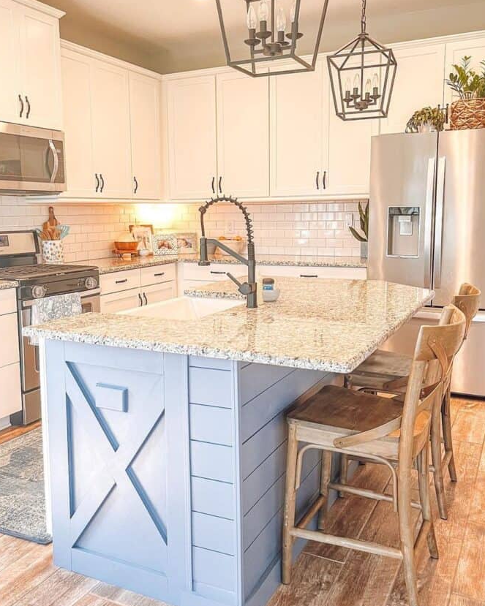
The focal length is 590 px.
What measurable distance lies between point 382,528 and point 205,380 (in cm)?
121

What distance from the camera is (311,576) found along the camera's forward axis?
7.23 ft

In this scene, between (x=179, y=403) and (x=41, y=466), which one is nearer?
(x=179, y=403)

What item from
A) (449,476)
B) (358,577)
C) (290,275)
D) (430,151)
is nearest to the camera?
(358,577)

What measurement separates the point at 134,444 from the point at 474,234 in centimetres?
288

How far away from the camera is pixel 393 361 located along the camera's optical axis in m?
2.76

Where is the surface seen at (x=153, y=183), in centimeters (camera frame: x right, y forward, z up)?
(-80, 525, 108)

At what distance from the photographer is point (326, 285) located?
10.4 feet

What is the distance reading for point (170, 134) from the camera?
5297mm

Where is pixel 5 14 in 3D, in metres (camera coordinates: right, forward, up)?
(-1.47, 3.54, 1.78)

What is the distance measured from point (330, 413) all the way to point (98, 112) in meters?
3.39

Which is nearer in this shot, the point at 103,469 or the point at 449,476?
the point at 103,469

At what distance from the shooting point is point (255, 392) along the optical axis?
1.92 metres

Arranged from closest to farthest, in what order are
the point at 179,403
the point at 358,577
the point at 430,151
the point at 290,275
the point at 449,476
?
the point at 179,403 → the point at 358,577 → the point at 449,476 → the point at 430,151 → the point at 290,275

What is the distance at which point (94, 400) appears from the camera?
2.05 metres

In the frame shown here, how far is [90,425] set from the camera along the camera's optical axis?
2066mm

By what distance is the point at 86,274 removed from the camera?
4.03 metres

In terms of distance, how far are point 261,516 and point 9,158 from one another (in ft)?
9.06

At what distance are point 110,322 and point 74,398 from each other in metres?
0.30

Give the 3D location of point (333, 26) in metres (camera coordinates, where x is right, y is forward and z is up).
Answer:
(0.76, 4.89, 2.31)

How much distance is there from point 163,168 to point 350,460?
3.33m

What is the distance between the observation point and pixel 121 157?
4824 mm

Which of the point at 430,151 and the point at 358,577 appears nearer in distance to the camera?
the point at 358,577
